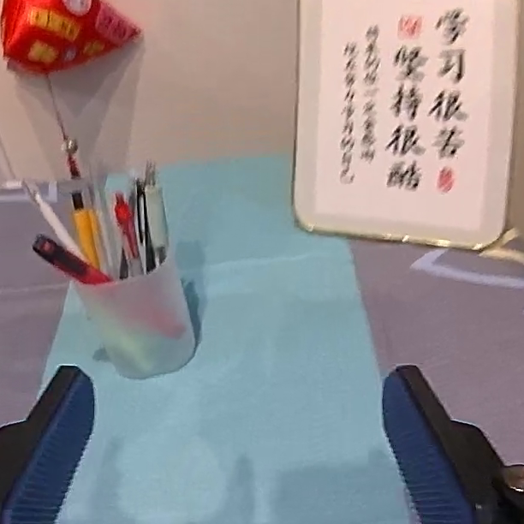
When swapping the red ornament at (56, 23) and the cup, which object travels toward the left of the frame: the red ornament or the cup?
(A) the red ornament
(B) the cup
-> (B)
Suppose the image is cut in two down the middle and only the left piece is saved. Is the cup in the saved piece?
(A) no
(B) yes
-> (B)
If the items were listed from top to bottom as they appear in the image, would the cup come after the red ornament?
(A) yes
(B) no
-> (A)
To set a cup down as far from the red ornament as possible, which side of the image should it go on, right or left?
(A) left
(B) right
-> (B)
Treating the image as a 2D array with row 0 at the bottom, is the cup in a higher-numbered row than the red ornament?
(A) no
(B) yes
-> (A)
